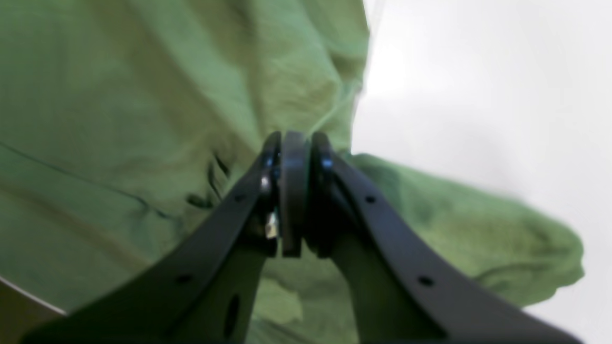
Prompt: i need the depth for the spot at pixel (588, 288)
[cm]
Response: 17.9 cm

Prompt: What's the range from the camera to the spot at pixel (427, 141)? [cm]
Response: 18.0 cm

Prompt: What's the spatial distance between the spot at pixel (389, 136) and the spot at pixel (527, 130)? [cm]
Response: 7.8 cm

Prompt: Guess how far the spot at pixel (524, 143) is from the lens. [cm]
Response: 17.1 cm

